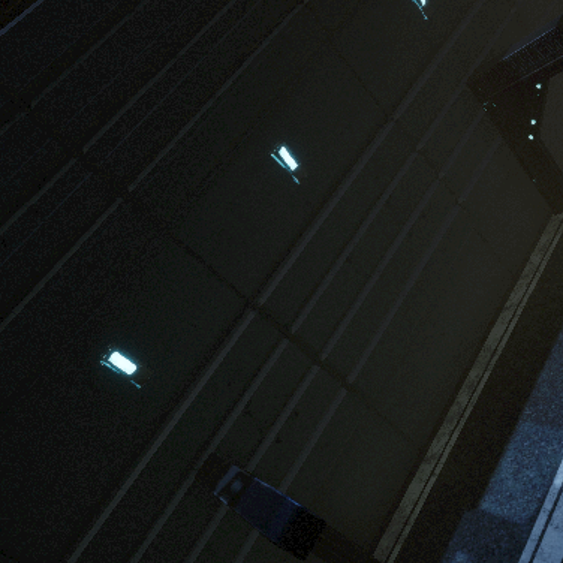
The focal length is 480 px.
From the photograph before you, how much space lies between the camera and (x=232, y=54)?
10.5m

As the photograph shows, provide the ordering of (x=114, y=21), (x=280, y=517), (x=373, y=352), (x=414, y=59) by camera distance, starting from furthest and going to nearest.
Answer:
(x=414, y=59) > (x=373, y=352) > (x=114, y=21) > (x=280, y=517)

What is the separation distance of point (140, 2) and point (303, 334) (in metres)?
6.94

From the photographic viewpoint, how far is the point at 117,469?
8.66 metres

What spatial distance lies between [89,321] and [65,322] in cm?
44

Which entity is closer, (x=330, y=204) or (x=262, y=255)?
(x=262, y=255)

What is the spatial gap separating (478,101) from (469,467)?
982 cm

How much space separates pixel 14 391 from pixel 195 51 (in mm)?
7024

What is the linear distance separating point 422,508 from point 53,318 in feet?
28.6

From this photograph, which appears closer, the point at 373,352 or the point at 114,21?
the point at 114,21

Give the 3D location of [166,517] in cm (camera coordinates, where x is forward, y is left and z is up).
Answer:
(869, 214, -444)

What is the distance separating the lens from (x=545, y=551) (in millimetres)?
7596

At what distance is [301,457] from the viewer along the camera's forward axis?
10.1m

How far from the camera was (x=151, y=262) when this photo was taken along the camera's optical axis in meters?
9.44

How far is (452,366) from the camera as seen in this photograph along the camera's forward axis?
1246cm

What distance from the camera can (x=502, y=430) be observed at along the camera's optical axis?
1025cm

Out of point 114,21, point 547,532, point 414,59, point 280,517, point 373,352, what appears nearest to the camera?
point 280,517

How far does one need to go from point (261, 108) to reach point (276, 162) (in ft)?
3.52

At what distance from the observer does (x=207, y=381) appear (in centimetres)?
935

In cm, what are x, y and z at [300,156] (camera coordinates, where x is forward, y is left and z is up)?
(1114, -47, 268)

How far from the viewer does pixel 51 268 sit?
8723 mm

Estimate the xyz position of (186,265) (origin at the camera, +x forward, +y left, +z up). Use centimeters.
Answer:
(972, 181, 24)

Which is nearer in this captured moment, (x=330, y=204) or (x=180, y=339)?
(x=180, y=339)
